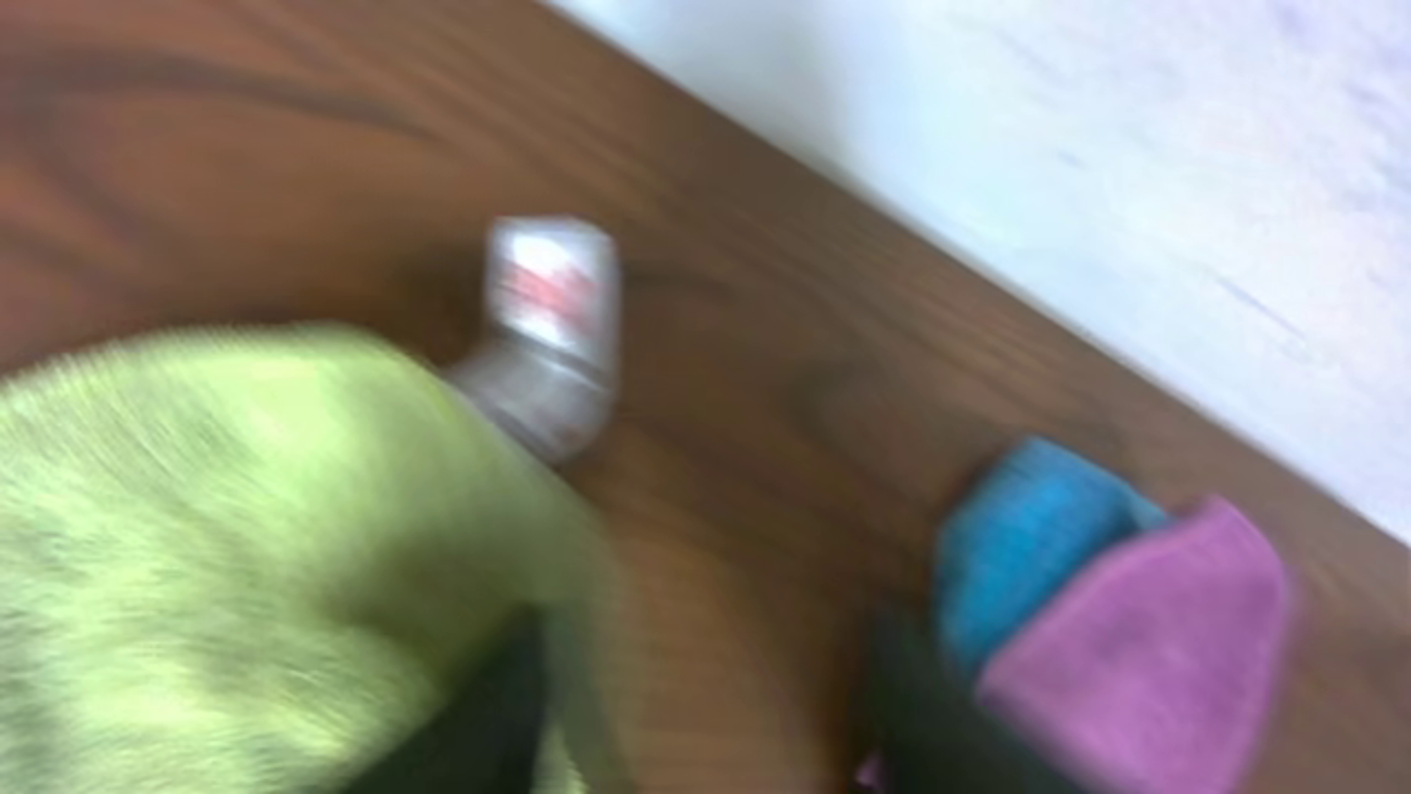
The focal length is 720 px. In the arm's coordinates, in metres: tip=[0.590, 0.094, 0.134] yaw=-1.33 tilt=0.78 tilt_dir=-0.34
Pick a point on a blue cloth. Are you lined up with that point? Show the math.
Blue cloth: pixel (1050, 508)
Spot straight below the gripper: (478, 590)
Offset right in the picture ≈ 0.214 m
Offset up in the picture ≈ 0.029 m
Picture right, in the arm's axes = (cos(yaw), sin(yaw)) = (cos(-1.33), sin(-1.33)) = (0.238, -0.971)
Picture up, in the arm's axes = (-sin(yaw), cos(yaw)) = (0.971, 0.238)
Move = offset right × picture right + offset up × picture up = 0.214 × (0.238, -0.971) + 0.029 × (0.971, 0.238) = (0.079, -0.201) m
Goal = tip + move = (0.590, 0.094) + (0.079, -0.201) = (0.669, -0.107) m
Length of the move = √(0.079² + (-0.201)²) = 0.216 m
Lined up (within 0.02 m)? 0.216 ≥ 0.02, so no
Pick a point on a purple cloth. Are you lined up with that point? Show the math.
Purple cloth: pixel (1134, 680)
Spot straight below the gripper: (478, 590)
Offset right in the picture ≈ 0.218 m
Offset up in the picture ≈ -0.033 m
Picture right, in the arm's axes = (cos(yaw), sin(yaw)) = (cos(-1.33), sin(-1.33)) = (0.238, -0.971)
Picture up, in the arm's axes = (-sin(yaw), cos(yaw)) = (0.971, 0.238)
Move = offset right × picture right + offset up × picture up = 0.218 × (0.238, -0.971) + (-0.033) × (0.971, 0.238) = (0.020, -0.220) m
Goal = tip + move = (0.590, 0.094) + (0.020, -0.220) = (0.610, -0.126) m
Length of the move = √(0.020² + (-0.220)²) = 0.221 m
Lined up (within 0.02 m)? 0.221 ≥ 0.02, so no
